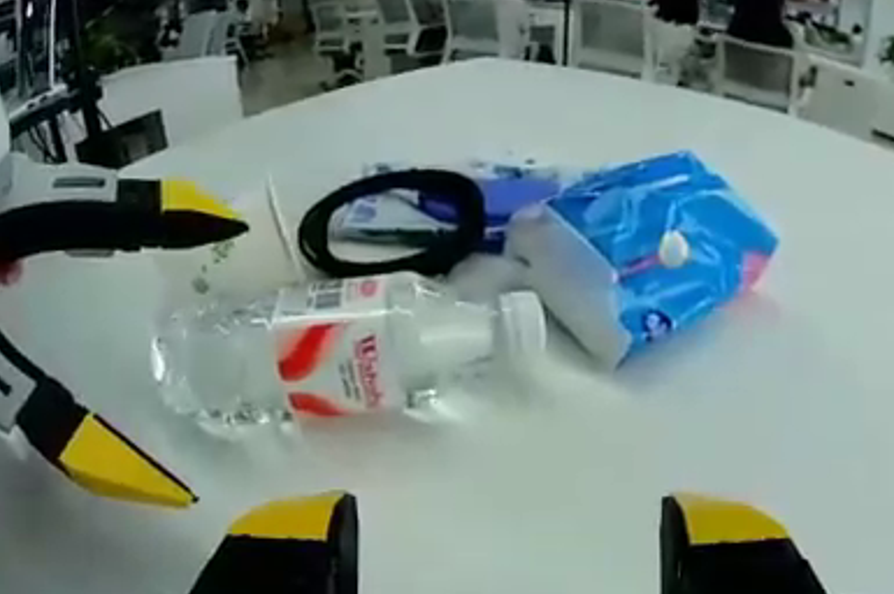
Question: I need the width of the bottle at pixel (358, 344).
Answer: 2.4 inches

Question: What's the camera depth reading for the bottle at pixel (358, 344)?
Answer: 7.9 inches

